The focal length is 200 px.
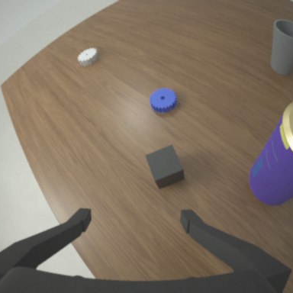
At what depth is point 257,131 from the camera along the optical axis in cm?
25.6

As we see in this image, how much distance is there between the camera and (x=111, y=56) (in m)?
0.41

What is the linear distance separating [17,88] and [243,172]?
558 mm

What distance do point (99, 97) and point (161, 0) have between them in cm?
42.9

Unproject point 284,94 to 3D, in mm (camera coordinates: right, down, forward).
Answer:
(231, -86, 273)

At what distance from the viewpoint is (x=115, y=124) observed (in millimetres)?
313

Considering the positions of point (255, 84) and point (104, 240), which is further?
point (255, 84)

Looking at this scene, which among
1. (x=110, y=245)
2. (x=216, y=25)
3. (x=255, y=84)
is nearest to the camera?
(x=110, y=245)

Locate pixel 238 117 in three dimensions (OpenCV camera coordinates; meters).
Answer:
(0.135, -0.042, 0.272)

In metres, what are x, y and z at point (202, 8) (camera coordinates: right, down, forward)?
(0.158, -0.379, 0.449)

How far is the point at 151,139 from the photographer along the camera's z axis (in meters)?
0.29

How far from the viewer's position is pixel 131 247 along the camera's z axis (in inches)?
8.71

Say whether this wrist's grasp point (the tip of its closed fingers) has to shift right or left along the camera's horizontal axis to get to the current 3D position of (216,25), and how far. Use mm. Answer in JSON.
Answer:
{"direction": "right", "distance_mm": 174}

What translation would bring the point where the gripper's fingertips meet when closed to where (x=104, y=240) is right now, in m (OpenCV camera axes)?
(-0.045, 0.065, 0.083)

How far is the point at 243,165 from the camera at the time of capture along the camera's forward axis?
0.24 meters

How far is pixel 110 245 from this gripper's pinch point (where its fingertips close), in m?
0.11

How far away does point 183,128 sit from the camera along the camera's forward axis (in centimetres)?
28.4

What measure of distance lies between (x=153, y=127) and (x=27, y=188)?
1.25 meters

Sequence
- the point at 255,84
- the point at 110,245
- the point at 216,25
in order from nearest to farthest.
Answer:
the point at 110,245, the point at 255,84, the point at 216,25

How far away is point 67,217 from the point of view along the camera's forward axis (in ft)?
0.84

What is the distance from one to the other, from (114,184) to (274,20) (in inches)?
21.41

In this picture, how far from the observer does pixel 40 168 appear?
0.30 meters

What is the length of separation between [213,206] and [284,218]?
95mm

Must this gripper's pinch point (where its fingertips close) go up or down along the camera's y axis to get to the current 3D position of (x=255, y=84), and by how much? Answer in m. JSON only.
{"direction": "up", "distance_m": 0.156}

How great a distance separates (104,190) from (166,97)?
165 mm

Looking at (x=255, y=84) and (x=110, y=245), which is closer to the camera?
(x=110, y=245)
